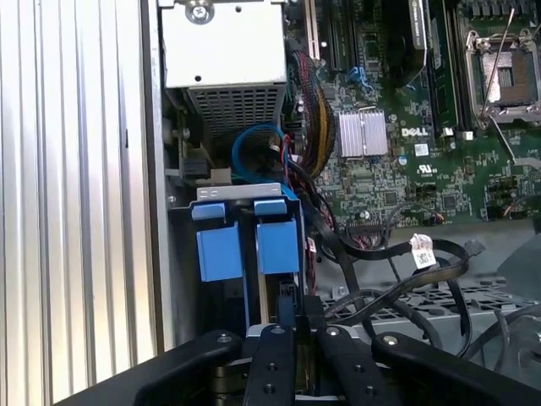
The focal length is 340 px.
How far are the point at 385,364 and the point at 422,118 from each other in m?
0.283

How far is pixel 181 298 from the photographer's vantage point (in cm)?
19.0

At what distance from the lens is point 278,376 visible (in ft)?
0.284

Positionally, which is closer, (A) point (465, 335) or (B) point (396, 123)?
(A) point (465, 335)

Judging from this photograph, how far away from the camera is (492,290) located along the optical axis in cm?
29.8

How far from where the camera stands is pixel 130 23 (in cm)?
33.9

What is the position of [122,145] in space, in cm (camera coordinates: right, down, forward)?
(-14.6, -6.1, 32.8)

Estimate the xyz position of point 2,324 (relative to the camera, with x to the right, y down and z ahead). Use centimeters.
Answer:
(-25.1, 11.0, 31.0)

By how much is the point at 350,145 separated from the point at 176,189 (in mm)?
188

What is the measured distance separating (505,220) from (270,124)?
25.5 centimetres

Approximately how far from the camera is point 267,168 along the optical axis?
0.847 feet

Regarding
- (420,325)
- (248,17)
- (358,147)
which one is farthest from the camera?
(358,147)

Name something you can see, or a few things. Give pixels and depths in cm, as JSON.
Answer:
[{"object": "disk", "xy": [278, 248], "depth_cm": 17.5}]

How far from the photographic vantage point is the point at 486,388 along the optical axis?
81 millimetres

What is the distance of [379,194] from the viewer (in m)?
0.318

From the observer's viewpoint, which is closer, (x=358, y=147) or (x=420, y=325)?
(x=420, y=325)

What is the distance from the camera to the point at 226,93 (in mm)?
179

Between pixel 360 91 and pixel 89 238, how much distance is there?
0.977 feet
